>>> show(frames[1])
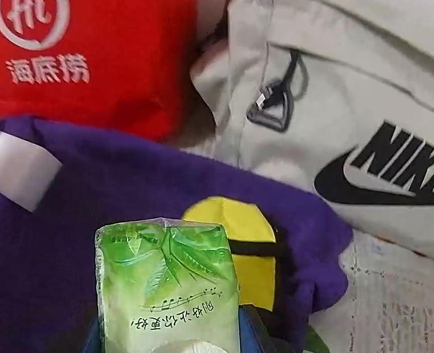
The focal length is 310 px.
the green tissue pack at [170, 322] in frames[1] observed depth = 3.7 inches
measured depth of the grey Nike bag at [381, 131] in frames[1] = 7.9 inches
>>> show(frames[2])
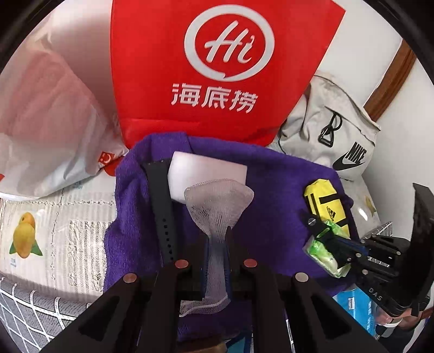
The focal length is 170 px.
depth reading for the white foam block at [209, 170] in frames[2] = 6.5 inches
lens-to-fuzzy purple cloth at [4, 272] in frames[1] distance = 7.4 inches
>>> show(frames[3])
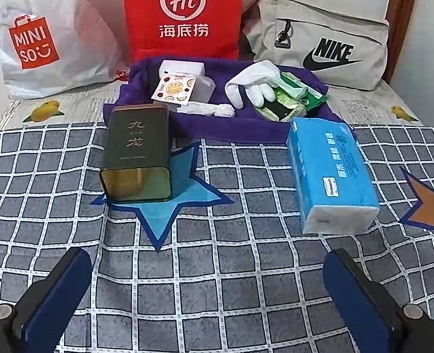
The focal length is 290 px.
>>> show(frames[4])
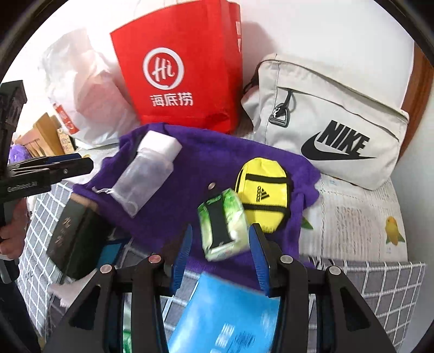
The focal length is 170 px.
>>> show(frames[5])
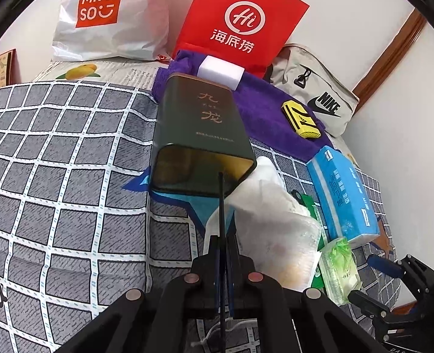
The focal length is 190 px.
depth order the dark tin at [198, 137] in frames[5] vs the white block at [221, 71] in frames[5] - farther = The white block
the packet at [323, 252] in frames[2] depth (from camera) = 6.7 inches
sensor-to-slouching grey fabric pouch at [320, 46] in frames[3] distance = 20.5 inches
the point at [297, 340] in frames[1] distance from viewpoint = 6.0 inches
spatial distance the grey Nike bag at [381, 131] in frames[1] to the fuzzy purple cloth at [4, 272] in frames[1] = 11.8 inches
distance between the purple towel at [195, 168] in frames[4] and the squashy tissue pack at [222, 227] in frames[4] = 5.2 inches
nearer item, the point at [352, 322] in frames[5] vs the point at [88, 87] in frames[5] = The point at [352, 322] in frames[5]
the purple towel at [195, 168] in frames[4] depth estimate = 11.0 inches
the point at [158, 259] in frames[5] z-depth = 4.9 inches
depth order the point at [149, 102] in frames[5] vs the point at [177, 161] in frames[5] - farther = The point at [149, 102] in frames[5]
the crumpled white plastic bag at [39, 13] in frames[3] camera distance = 13.7 inches
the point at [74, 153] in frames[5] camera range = 5.6 inches
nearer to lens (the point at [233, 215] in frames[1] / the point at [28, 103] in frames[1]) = The point at [233, 215] in frames[1]
